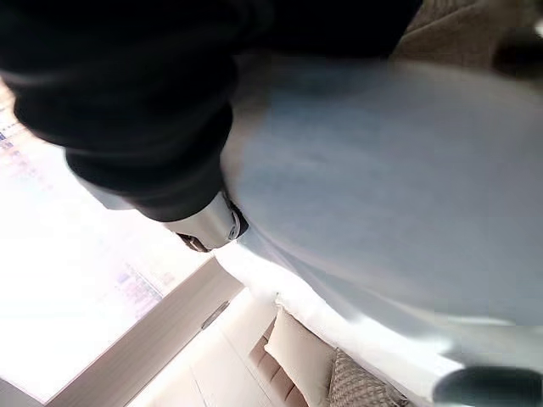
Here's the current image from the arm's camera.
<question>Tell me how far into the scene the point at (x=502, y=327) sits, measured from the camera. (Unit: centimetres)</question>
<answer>About 9.8 cm from the camera.</answer>
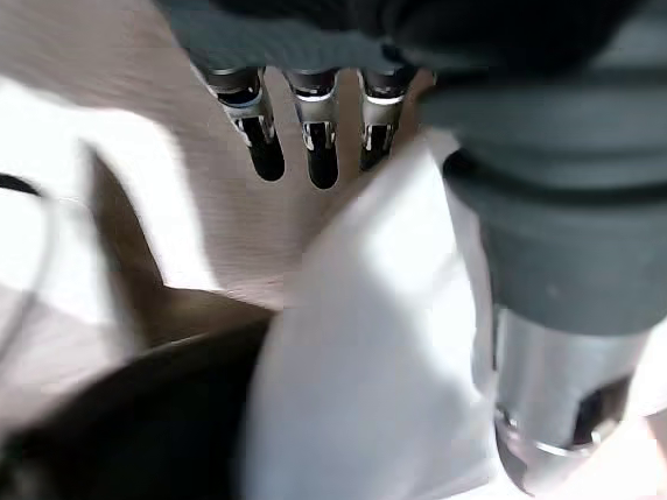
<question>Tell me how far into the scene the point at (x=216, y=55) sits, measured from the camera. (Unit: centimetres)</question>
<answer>About 9.1 cm from the camera.</answer>
